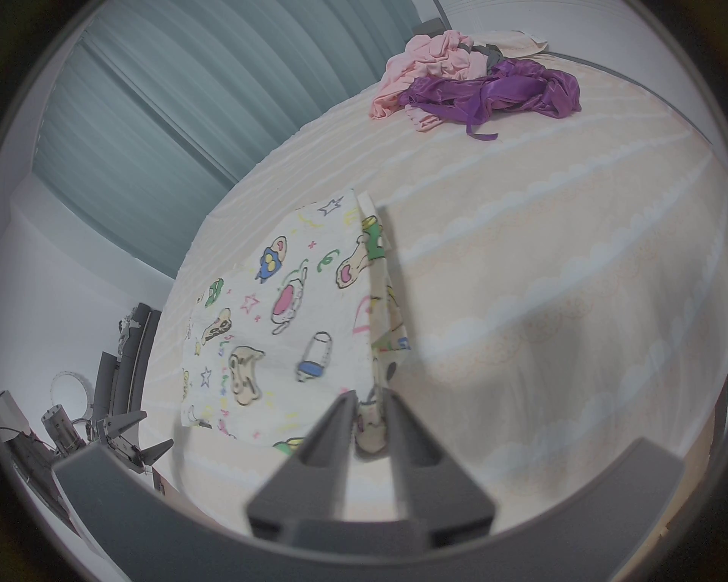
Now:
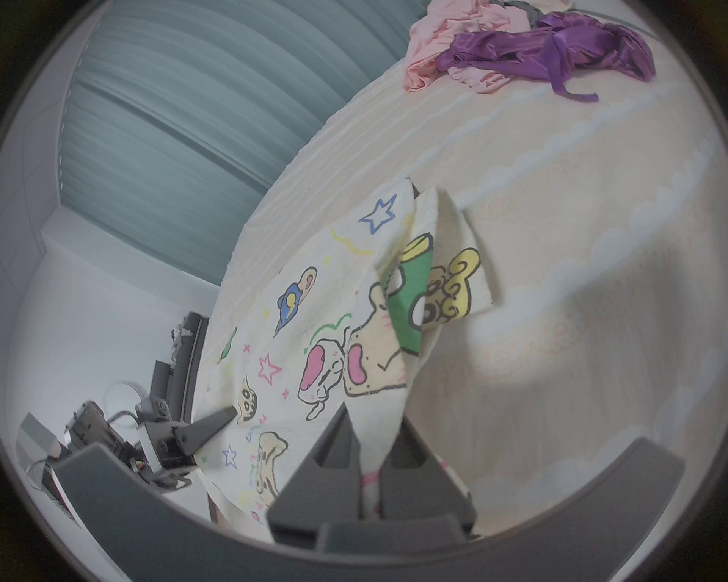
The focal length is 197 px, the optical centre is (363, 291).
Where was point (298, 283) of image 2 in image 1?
[271, 247]
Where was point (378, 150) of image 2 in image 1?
[337, 166]
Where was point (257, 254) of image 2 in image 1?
[223, 241]
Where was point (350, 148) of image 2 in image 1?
[317, 159]
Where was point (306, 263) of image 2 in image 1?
[278, 233]
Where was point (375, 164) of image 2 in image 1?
[333, 176]
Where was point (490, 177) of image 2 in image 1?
[399, 192]
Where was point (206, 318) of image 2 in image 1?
[157, 310]
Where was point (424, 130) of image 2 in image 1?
[372, 155]
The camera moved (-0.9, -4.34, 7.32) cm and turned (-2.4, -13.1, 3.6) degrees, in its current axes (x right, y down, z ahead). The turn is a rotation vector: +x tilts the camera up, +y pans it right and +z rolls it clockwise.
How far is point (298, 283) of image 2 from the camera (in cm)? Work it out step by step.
Match in image 1: (271, 247)
Lens distortion: too large to triangulate
Estimated depth ≈ 13.7 cm
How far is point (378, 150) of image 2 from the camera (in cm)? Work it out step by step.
Match in image 1: (337, 166)
Lens distortion: too large to triangulate
Estimated depth ≈ 22.7 cm
